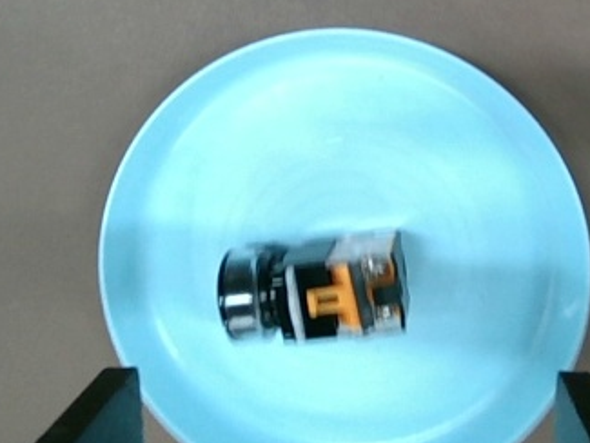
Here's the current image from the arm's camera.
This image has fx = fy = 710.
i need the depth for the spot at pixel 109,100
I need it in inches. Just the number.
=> 11.3
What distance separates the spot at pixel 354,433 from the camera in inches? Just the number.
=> 11.8
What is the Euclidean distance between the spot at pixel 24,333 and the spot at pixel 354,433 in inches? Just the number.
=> 5.7
